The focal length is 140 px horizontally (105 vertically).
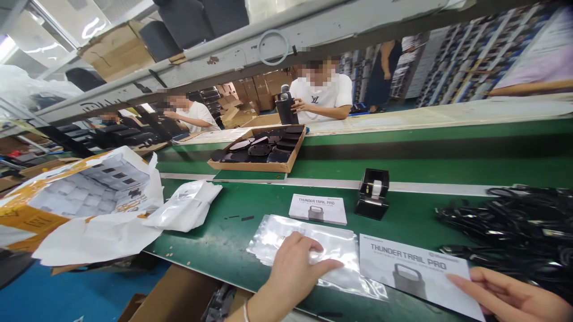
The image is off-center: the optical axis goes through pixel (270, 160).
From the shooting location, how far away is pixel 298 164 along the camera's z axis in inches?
23.94

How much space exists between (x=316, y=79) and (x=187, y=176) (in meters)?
0.967

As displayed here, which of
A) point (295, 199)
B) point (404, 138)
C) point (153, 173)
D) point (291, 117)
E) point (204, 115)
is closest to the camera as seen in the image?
point (295, 199)

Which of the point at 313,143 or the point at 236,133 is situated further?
the point at 236,133

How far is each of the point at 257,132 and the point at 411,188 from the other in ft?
2.450

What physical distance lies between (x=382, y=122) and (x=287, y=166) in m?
0.641

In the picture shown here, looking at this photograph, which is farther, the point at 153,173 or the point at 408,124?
the point at 408,124

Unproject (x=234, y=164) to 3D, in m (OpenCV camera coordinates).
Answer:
(-0.134, 0.019, 0.517)

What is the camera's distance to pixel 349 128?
751 millimetres

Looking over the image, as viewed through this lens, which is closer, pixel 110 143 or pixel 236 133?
pixel 236 133

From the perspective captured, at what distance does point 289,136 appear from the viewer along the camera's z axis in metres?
0.663

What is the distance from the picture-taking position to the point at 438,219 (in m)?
0.275

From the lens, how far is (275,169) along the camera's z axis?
1.557 ft

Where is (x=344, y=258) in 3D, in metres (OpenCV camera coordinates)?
(0.138, 0.240, 0.259)

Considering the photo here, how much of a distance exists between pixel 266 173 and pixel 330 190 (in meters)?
0.223

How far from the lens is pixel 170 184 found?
0.635 m

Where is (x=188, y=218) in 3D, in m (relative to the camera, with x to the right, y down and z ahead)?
(-0.221, 0.205, 0.378)

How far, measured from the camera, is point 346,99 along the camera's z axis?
889 mm

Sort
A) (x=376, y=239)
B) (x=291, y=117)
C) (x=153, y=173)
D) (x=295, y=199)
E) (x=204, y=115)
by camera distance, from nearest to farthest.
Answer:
(x=376, y=239), (x=295, y=199), (x=153, y=173), (x=291, y=117), (x=204, y=115)

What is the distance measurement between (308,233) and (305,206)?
7.5 centimetres

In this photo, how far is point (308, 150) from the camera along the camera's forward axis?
0.731 metres

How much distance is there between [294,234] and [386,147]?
63.5cm

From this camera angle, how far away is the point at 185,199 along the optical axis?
1.367ft
